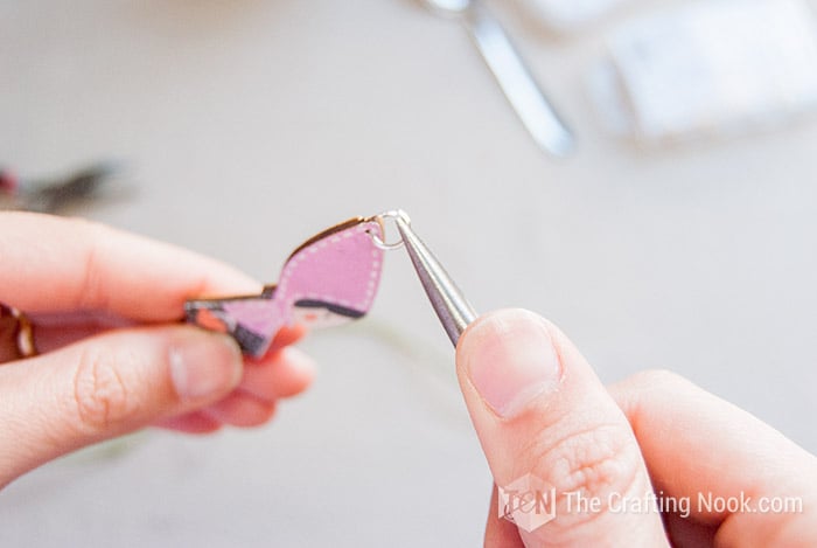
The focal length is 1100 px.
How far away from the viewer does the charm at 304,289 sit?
approximately 14.1 cm
